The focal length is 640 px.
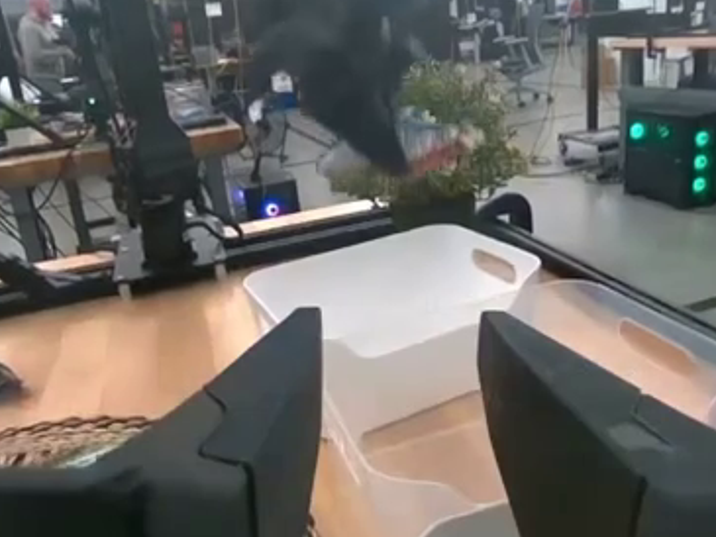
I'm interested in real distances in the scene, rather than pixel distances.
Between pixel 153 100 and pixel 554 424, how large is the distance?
661mm

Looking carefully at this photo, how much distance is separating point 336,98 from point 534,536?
38.3 cm

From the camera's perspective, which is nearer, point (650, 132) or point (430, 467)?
point (430, 467)

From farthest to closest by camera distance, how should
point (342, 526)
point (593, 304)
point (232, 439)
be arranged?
point (593, 304) → point (342, 526) → point (232, 439)

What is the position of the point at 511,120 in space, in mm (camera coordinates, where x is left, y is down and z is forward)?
(-142, -138, 586)

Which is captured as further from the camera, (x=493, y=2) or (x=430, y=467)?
(x=493, y=2)

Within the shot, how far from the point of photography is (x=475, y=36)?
4.901 metres

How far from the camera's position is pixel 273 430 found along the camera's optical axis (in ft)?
0.218

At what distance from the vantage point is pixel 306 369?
0.083 metres

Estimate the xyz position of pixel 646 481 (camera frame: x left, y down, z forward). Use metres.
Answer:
(-0.026, 0.020, 0.059)

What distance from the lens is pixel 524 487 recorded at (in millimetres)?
88

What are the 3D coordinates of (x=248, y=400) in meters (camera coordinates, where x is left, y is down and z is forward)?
(0.012, 0.015, 0.072)

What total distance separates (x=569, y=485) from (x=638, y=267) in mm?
2912

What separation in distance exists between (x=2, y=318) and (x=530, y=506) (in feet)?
2.393

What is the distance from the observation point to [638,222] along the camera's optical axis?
3.312 m

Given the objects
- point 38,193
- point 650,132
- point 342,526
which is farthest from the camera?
point 650,132

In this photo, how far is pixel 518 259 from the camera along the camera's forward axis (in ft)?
1.586

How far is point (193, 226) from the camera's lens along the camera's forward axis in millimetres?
748

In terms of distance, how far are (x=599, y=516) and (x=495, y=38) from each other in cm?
522.2

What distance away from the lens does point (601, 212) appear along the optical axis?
11.602 feet

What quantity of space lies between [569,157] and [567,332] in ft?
14.234

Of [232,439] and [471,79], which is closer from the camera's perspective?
[232,439]

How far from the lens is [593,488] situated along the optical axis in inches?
2.74
